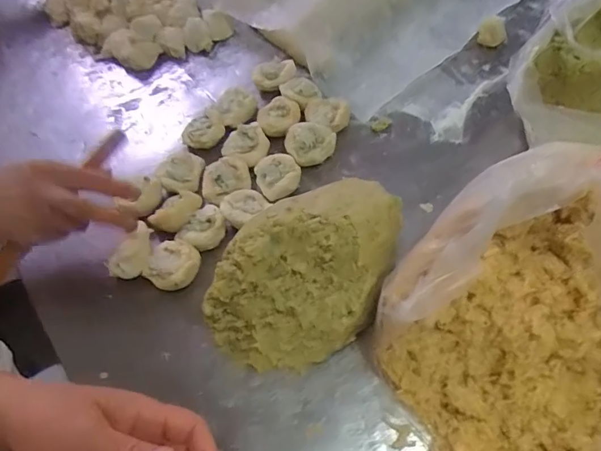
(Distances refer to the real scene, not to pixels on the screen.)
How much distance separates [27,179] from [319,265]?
26.5cm

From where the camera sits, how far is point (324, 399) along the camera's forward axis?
382mm

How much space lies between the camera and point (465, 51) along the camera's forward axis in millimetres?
587

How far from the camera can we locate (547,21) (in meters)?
0.459

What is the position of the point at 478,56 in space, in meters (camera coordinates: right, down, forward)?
(0.232, -0.221, 0.587)

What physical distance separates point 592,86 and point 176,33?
1.750 feet

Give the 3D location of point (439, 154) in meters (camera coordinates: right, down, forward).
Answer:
(0.158, -0.081, 0.512)

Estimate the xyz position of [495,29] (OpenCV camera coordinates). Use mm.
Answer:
(249, -251, 573)

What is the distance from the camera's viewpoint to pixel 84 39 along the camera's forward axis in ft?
2.283

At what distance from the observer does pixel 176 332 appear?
1.374ft

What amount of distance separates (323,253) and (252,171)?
0.166 meters

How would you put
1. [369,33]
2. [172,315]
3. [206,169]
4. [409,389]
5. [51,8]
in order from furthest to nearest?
[51,8] > [369,33] > [206,169] > [172,315] > [409,389]

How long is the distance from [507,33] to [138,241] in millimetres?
520

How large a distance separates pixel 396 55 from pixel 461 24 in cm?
10.7

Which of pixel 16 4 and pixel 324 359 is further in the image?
pixel 16 4

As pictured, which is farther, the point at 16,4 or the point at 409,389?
the point at 16,4

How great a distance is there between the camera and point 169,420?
1.006 ft

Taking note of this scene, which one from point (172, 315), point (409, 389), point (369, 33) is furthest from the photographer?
point (369, 33)

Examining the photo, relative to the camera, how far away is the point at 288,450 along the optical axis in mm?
365

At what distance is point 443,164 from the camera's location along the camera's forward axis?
0.510 metres

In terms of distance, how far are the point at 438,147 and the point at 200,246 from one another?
11.37 inches

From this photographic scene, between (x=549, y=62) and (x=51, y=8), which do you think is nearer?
(x=549, y=62)

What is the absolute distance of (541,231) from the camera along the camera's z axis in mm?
351
